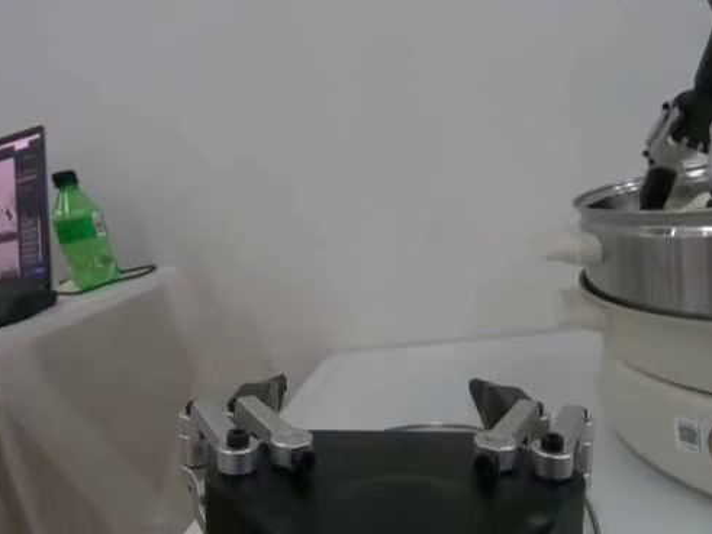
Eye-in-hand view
Estimate how far the green bottle @ (80, 232) lies from point (247, 115) in the physical scene.

Estimated: 12.2 inches.

Estimate how far point (151, 402) lies from point (77, 153) in the physical scene.

Estimated: 20.7 inches.

Estimate how far point (158, 29) lies from point (631, 174) in the physical scene.

Estimated: 30.4 inches.

